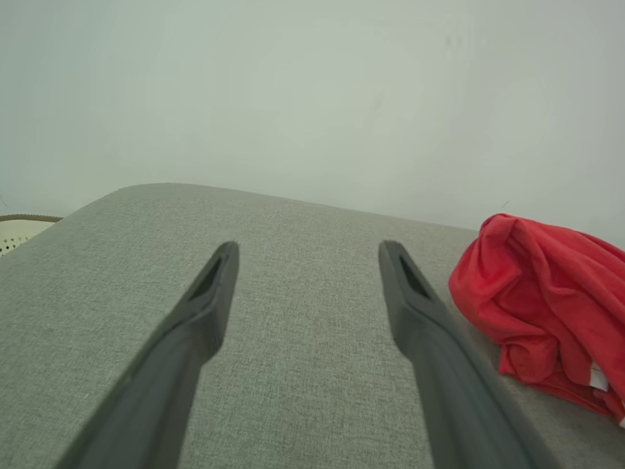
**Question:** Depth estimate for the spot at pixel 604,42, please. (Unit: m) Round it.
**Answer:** roughly 0.51 metres

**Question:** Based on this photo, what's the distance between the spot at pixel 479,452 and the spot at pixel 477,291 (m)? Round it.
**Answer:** roughly 0.19 metres

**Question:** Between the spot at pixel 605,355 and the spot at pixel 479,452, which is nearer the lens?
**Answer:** the spot at pixel 479,452

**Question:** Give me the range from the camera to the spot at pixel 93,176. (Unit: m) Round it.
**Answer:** roughly 0.65 metres

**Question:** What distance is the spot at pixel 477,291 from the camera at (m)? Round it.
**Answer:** roughly 0.23 metres

